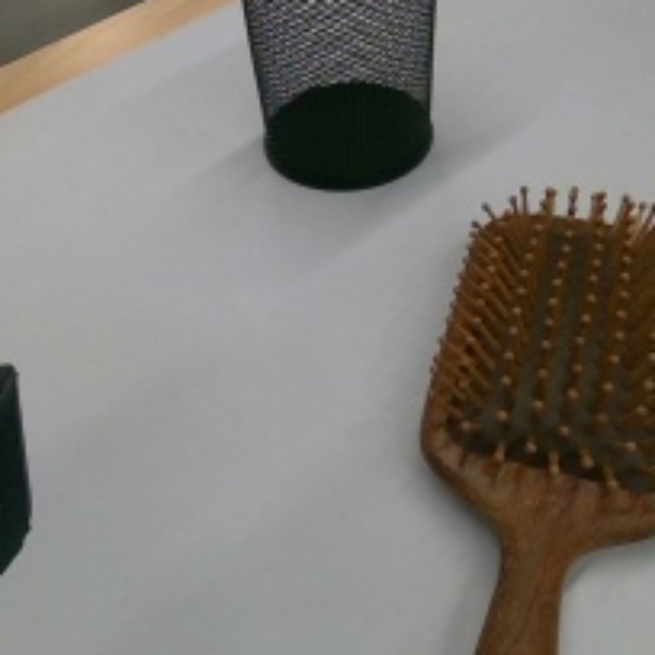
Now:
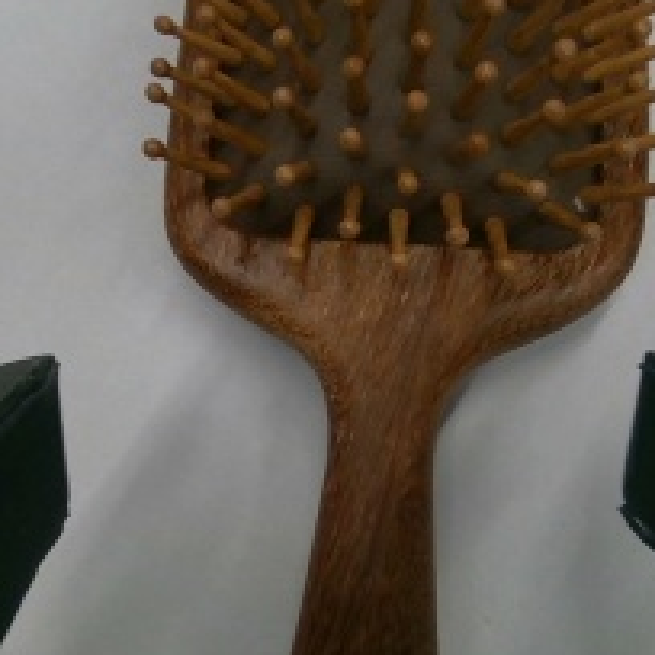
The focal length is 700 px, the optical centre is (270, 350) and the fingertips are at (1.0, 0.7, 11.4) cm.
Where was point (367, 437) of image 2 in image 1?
[524, 568]
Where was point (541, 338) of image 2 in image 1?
[634, 542]
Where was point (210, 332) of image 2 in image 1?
[428, 509]
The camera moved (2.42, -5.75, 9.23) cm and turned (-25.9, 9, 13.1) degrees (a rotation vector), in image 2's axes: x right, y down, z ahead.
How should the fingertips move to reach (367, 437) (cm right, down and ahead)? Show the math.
Same point in image 1: (524, 568)
Lens distortion: small
With the camera's turn undone = (524, 568) rotated by (25.9, -9, -13.1) degrees = (406, 197)
Disparity in y = 197 − 437 = -240 px
Pixels from centre = 197 − 350 = -153 px
Depth = (focal length × move down − pixels from centre × move ahead) / disparity = (700 × (-5.75) − (-153) × 9.23) / (-240) = (-4025 − (-1412.19)) / (-240) = -2612.81 / (-240) = 10.9 cm
Right of the camera = (x − centre x) × depth / focal length = (367 − 270) × 10.9 / 700 = 1.5 cm
Down from the camera = (y − centre y) × depth / focal length = (437 − 350) × 10.9 / 700 = 1.4 cm
Offset = (right, down, depth) − fingertips = (1.5, 1.4, 10.9) − (1.0, 0.7, 11.4) = (0.5, 0.7, -0.5) cm
Would the fingertips close on that exact spot? yes
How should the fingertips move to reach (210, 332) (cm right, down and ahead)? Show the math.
Same point in image 1: (428, 509)
Lens distortion: small
With the camera's turn undone = (428, 509) rotated by (25.9, -9, -13.1) degrees = (311, 162)
Disparity in y = 162 − 332 = -170 px
Pixels from centre = 162 − 350 = -188 px
Depth = (focal length × move down − pixels from centre × move ahead) / disparity = (700 × (-5.75) − (-188) × 9.23) / (-170) = (-4025 − (-1735.24)) / (-170) = -2289.76 / (-170) = 13.5 cm
Right of the camera = (x − centre x) × depth / focal length = (210 − 270) × 13.5 / 700 = -1.2 cm
Down from the camera = (y − centre y) × depth / focal length = (332 − 350) × 13.5 / 700 = -0.3 cm
Offset = (right, down, depth) − fingertips = (-1.2, -0.3, 13.5) − (1.0, 0.7, 11.4) = (-2.2, -1.0, 2.1) cm
Would the fingertips close on that exact spot? no
